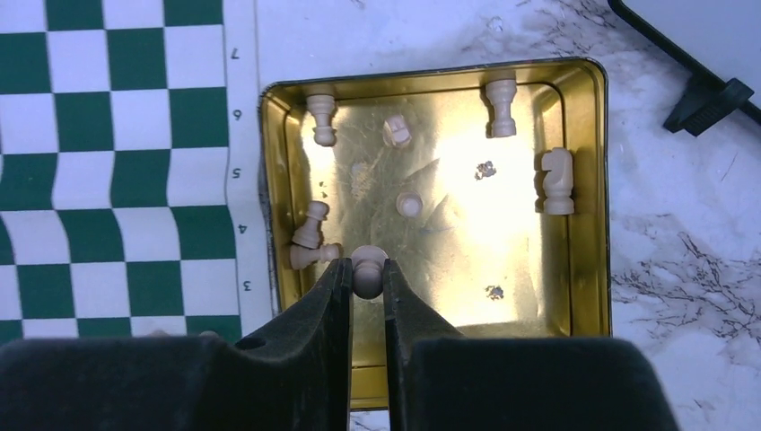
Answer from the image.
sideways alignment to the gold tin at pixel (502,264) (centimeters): right 8.0
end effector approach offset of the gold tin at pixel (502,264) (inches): 2.1
